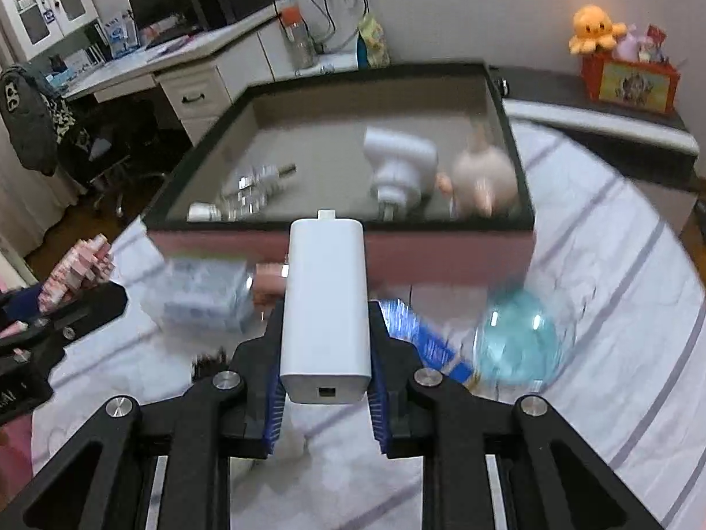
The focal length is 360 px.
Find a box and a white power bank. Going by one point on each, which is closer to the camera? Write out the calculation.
Box: at (309, 123), depth ≈ 40.6 cm
White power bank: at (325, 363), depth ≈ 8.3 cm
Depths: 8.3 < 40.6
Closer to the camera: white power bank
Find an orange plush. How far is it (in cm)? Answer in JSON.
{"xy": [594, 29], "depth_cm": 69.6}
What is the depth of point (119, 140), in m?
1.572
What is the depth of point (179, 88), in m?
1.116
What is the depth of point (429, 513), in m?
0.044
